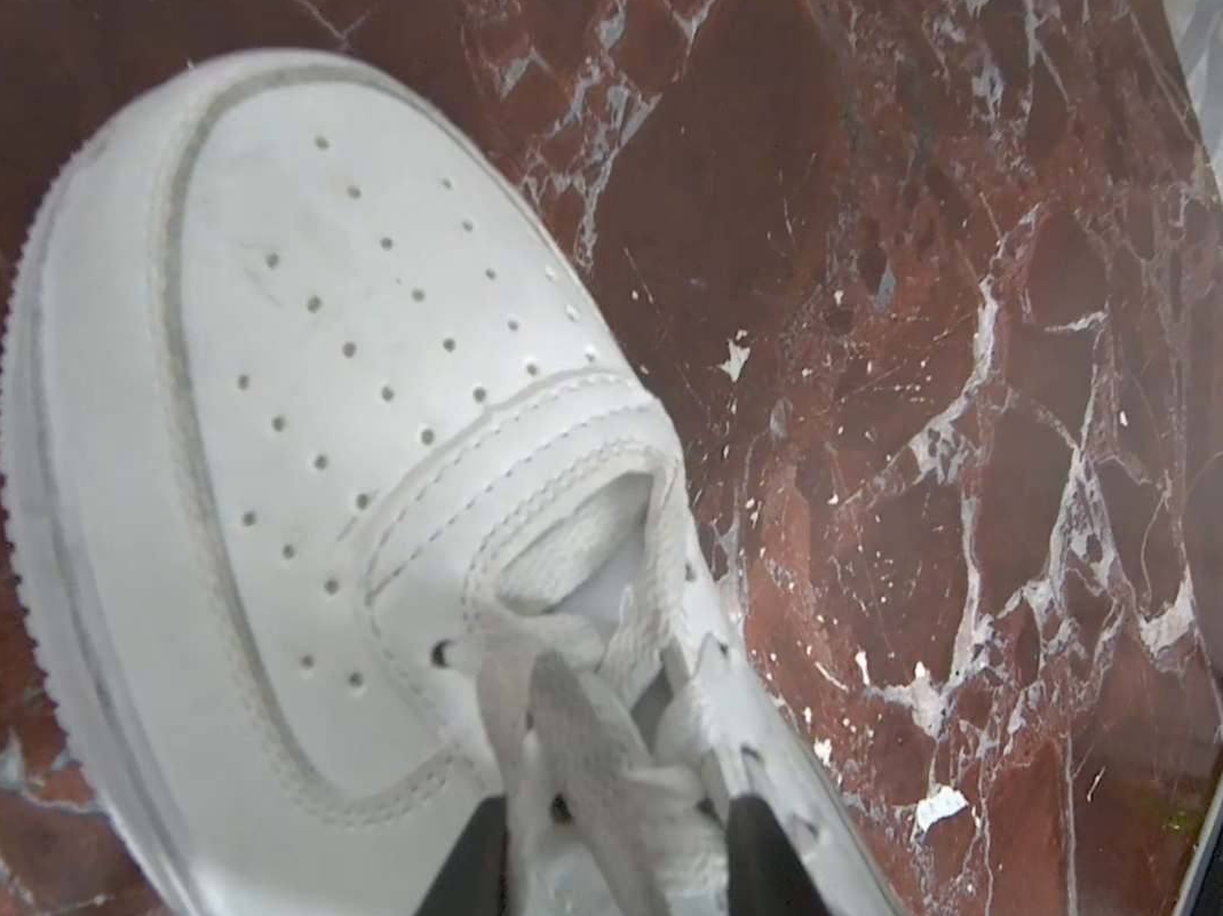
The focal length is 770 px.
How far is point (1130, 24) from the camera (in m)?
0.413
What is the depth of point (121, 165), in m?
0.106
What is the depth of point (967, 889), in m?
0.260
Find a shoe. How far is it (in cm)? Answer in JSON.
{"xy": [357, 555], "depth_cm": 10.1}
